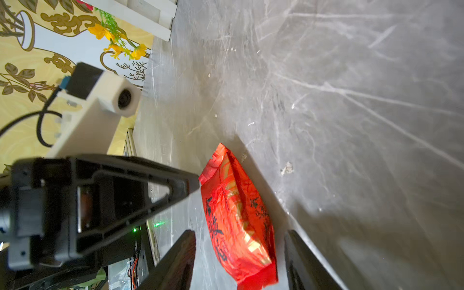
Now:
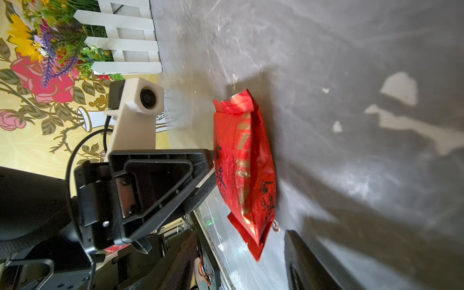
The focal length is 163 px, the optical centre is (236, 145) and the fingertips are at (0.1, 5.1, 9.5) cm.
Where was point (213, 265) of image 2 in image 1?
[149, 266]
